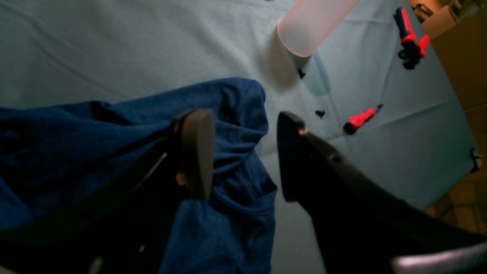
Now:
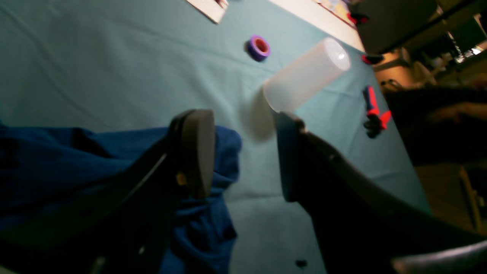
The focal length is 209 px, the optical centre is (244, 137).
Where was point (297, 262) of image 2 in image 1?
hidden
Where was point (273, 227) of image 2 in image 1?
hidden
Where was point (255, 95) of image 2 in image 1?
[270, 39]
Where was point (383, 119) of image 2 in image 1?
[421, 45]
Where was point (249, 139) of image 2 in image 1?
[271, 88]
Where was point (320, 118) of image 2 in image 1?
[346, 54]
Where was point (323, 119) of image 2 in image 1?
[350, 55]
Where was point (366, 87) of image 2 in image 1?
[398, 10]
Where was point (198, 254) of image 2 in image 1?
[241, 208]
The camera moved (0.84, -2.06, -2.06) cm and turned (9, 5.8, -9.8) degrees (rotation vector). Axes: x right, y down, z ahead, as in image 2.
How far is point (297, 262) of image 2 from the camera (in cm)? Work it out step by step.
Match in image 1: hidden, so can't triangulate
Depth ≈ 30.9 cm
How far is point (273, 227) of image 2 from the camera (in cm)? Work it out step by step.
Match in image 1: hidden, so can't triangulate
Depth ≈ 30.7 cm
